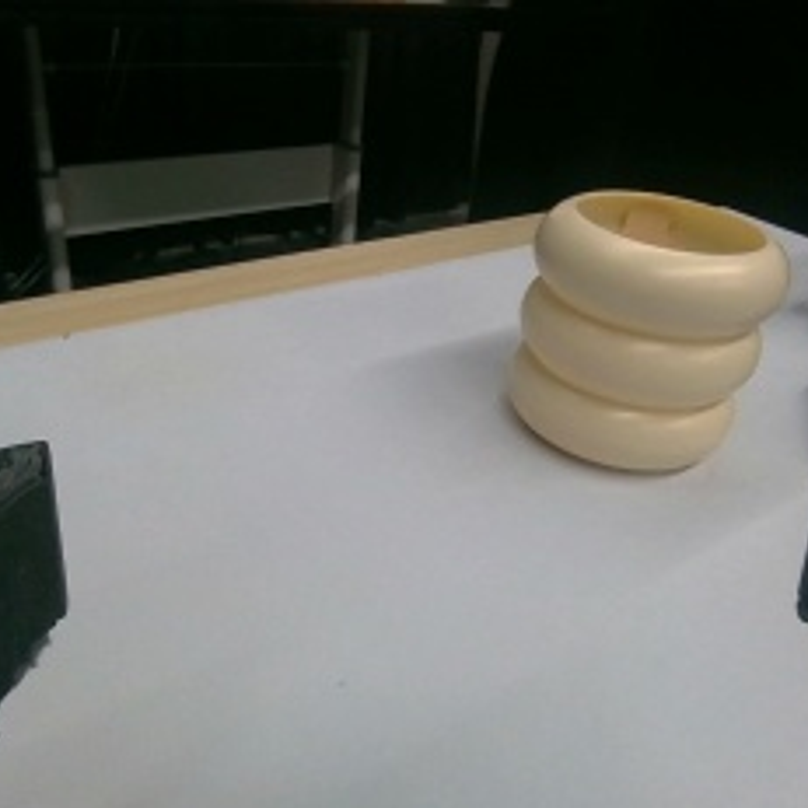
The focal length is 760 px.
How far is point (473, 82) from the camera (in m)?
2.366
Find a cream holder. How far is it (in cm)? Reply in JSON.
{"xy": [655, 292], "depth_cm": 28.3}
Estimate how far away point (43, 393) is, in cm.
34.6
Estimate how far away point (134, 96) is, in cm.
160.2
